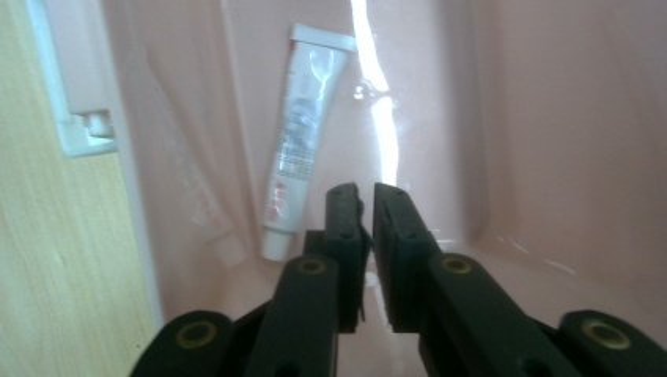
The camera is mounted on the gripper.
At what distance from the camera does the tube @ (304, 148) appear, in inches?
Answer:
7.6
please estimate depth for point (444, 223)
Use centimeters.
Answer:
21.7
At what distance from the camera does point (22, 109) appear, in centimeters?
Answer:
18.7
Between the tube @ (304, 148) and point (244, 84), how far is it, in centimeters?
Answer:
4.9
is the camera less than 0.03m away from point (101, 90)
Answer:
No.
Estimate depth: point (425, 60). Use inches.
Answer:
7.9
